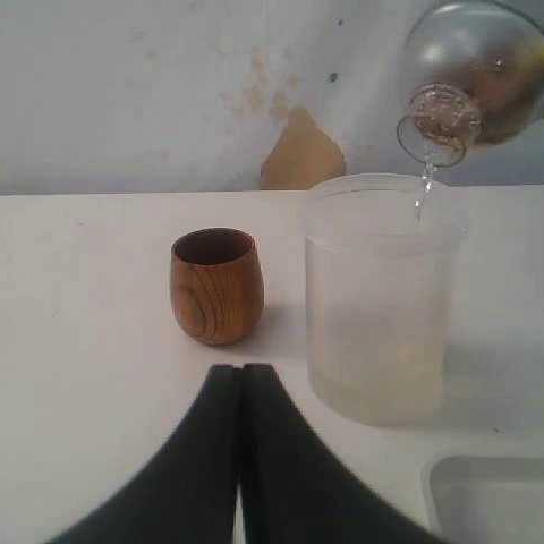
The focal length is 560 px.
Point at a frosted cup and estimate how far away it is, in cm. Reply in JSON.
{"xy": [381, 302], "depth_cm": 31.8}
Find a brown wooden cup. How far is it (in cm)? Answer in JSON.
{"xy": [217, 282], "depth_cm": 40.2}
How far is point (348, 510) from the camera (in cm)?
6.6
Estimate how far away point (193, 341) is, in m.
0.45
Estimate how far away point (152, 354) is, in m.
0.44
